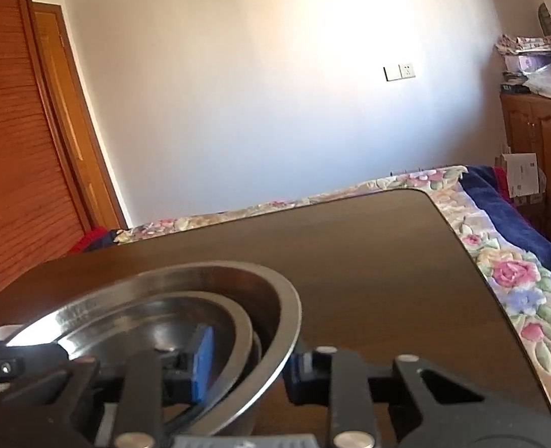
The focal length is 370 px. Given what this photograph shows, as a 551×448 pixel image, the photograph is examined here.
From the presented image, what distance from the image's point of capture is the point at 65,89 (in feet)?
6.601

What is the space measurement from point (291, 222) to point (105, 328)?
0.286 metres

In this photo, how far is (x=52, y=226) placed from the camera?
121.8 cm

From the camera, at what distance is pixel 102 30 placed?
204.3 centimetres

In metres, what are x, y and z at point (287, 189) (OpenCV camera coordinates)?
(0.072, -0.203, 2.207)

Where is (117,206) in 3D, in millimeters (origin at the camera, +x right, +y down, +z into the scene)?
(-1064, -132, 2387)

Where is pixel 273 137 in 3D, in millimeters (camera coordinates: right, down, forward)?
(-8, -493, 2118)

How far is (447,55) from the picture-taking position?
176.5cm

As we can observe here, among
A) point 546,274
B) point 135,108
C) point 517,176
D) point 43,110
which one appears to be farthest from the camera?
point 135,108

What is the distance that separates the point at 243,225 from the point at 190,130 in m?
1.863

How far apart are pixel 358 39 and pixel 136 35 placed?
133.1 centimetres

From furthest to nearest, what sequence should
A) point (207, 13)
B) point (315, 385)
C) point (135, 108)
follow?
point (135, 108), point (207, 13), point (315, 385)

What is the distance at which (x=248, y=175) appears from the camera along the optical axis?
2223mm

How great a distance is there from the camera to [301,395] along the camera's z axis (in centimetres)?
9.1

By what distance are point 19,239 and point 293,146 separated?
4.954 feet

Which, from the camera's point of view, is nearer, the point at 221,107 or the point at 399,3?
the point at 399,3

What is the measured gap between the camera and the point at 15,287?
1.654ft

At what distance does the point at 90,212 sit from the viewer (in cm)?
142.8

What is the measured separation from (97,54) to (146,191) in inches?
39.90

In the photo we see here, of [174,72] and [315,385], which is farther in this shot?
[174,72]

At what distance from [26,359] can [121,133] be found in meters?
2.380

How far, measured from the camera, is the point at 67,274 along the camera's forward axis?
0.489 meters

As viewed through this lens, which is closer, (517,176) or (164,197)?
(517,176)
